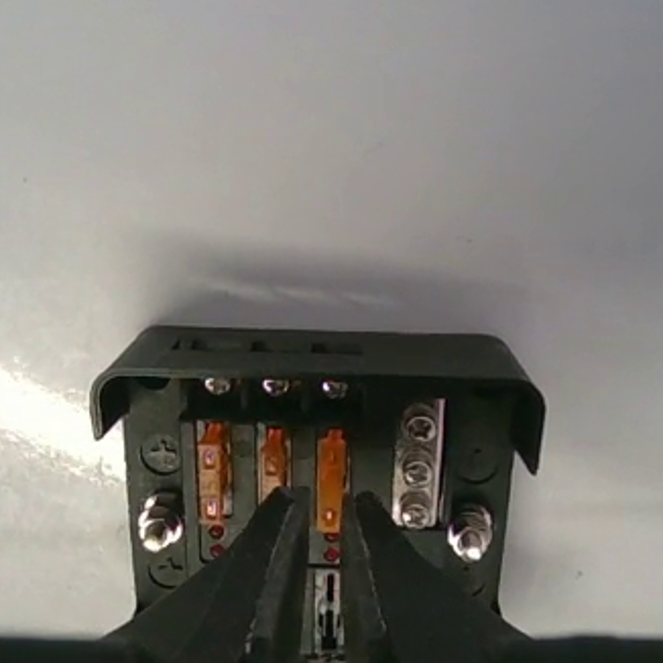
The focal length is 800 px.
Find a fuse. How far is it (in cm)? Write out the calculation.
Position in the image: (212, 444)
Endpoints: (213, 422), (213, 523)
Apparent size = 523 - 422 = 101 px
Physical size ≈ 2.2 cm
Distance = focal length × physical size / apparent size = 800 × 2.2 / 101 = 17.4 cm
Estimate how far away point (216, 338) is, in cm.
17.4
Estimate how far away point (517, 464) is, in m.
0.193
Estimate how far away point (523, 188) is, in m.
0.170
